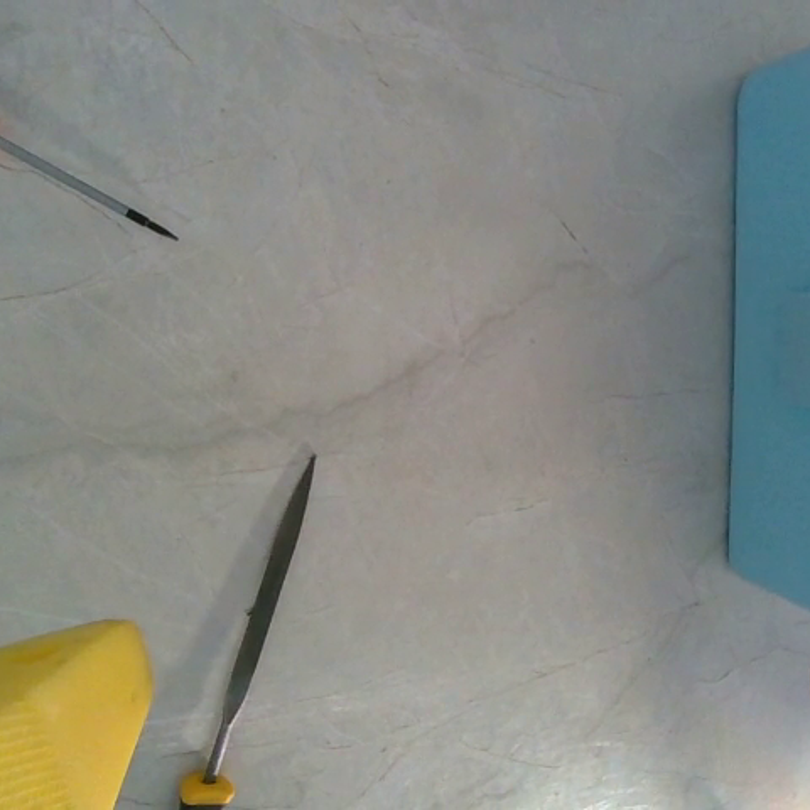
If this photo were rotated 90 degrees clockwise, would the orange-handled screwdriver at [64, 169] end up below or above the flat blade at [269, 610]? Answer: Above.
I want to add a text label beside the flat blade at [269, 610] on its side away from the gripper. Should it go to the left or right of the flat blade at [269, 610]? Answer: Left.
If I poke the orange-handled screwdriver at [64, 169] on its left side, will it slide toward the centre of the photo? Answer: Yes.
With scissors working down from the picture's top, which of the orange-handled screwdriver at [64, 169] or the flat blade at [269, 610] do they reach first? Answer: The orange-handled screwdriver.
